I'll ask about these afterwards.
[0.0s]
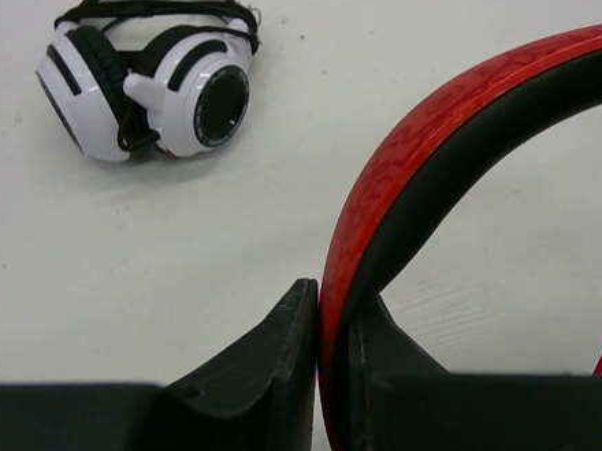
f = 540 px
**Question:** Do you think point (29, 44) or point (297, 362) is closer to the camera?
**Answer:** point (297, 362)

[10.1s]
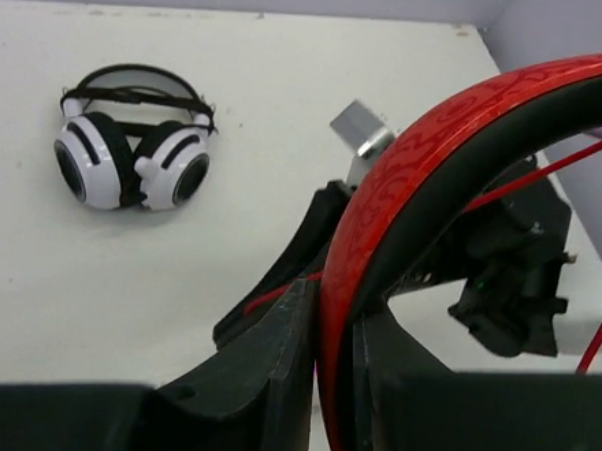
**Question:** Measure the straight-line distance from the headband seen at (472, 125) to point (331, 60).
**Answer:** 76.1 centimetres

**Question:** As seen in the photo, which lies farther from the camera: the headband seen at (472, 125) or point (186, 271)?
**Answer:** point (186, 271)

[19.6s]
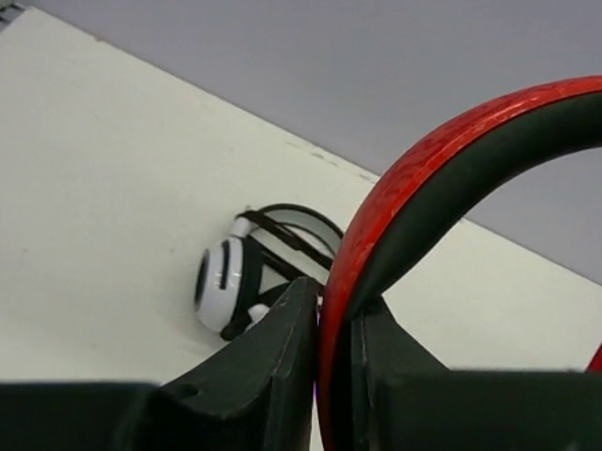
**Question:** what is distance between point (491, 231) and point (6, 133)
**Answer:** 64.7 centimetres

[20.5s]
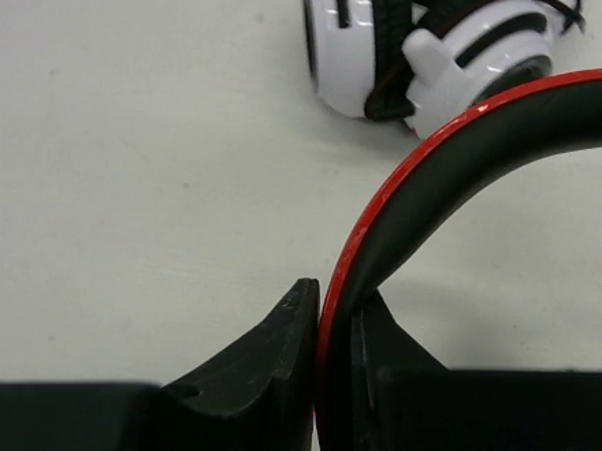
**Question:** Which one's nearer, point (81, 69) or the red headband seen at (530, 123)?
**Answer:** the red headband seen at (530, 123)

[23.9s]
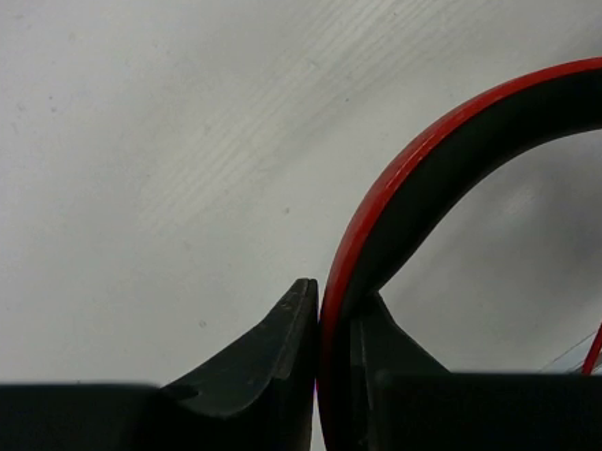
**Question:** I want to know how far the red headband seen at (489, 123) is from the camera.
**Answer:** 11.9 centimetres

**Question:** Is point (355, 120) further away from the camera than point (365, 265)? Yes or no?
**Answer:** yes

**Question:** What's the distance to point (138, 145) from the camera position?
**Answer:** 29.9 centimetres

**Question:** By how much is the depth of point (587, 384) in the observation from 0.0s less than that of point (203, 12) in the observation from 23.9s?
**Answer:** 24.3 centimetres

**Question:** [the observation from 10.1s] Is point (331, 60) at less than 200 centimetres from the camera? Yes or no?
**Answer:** yes

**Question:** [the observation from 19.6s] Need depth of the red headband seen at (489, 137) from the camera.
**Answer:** 10.9 centimetres

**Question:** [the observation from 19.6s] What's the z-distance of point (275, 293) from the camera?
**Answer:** 52.8 centimetres

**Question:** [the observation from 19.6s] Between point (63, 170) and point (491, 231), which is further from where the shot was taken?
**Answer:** point (491, 231)

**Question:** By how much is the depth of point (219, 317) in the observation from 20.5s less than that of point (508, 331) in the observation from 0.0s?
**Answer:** 8.0 centimetres

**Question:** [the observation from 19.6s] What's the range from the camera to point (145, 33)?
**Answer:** 70.4 centimetres

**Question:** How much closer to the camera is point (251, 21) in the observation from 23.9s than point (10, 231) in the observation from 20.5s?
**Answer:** 7.0 centimetres

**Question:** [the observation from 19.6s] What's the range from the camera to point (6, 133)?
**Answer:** 62.1 centimetres

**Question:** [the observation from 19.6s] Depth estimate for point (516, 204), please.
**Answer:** 73.4 centimetres

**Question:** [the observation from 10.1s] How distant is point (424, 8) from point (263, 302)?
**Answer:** 76.9 centimetres

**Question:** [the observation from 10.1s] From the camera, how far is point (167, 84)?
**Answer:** 67.8 centimetres

